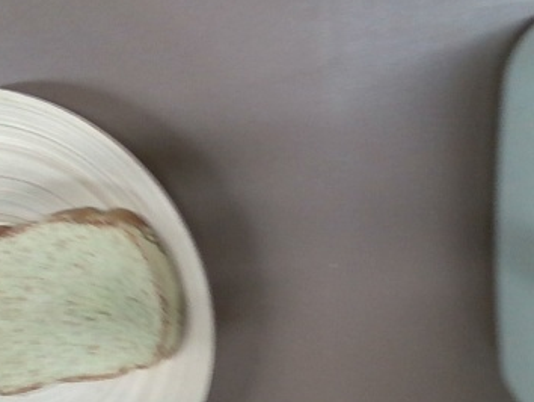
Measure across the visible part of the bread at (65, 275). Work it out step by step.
Real span ≈ 11.3 cm
Edge pixels: (55, 213), (84, 380)
Span in the image = √((84 - 55)² + (380 - 213)²) = 169 px
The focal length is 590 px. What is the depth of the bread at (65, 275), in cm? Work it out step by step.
Depth = focal length × real span / span in the image = 590 × 11.3 / 169 = 39.4 cm
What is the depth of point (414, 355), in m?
0.387
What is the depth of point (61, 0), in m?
0.366
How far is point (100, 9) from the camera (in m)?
0.364
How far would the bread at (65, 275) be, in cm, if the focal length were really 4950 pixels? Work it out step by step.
Depth = focal length × real span / span in the image = 4950 × 11.3 / 169 = 331.0 cm
